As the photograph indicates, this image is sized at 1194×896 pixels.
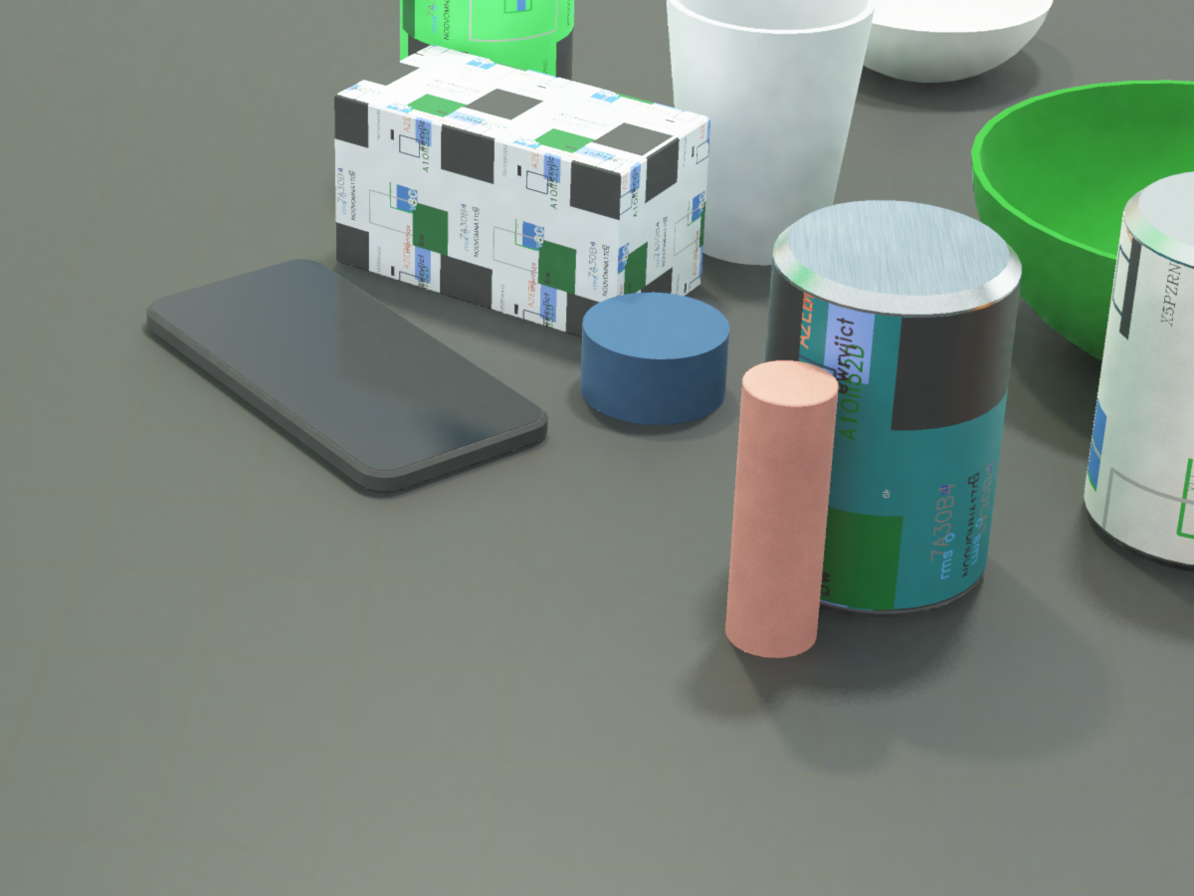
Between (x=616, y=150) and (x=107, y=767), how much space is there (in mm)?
322

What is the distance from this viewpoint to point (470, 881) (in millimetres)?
730

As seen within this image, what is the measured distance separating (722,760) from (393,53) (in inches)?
21.50

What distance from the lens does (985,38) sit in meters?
1.195

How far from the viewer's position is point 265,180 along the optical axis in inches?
43.94

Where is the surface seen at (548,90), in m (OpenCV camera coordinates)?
(-0.018, -0.133, 1.030)

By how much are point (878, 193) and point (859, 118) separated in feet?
0.256

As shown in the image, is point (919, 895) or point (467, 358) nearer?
point (919, 895)

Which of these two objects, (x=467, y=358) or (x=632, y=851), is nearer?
(x=632, y=851)

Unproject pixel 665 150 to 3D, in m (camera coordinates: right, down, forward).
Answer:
(0.024, -0.106, 0.989)

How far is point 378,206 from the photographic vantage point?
1030 millimetres

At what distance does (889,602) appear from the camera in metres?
0.841

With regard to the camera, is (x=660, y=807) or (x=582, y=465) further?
(x=582, y=465)

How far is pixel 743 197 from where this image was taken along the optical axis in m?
1.047

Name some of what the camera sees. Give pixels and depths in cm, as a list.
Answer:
- cap (654,358): 93.7 cm
- can (901,391): 80.6 cm

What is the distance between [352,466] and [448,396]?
0.055 metres

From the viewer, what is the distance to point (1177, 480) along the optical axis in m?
0.861

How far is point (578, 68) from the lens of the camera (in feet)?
4.048
